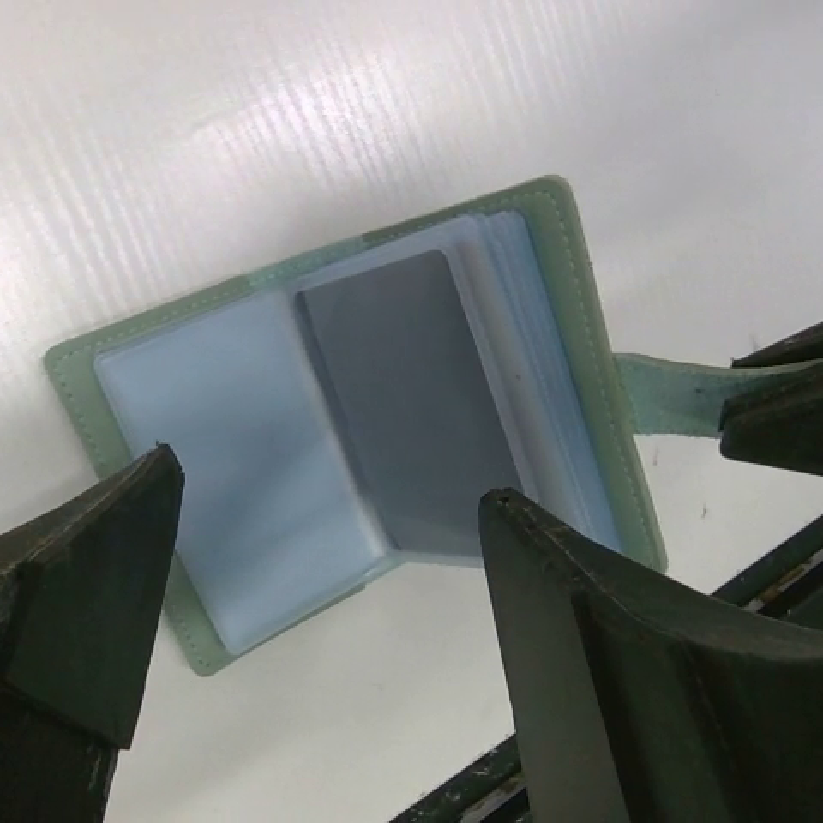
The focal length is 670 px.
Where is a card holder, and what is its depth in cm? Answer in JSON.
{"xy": [309, 378], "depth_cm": 19.9}
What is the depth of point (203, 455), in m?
0.190
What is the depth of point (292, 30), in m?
0.187
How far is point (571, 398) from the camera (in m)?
0.157
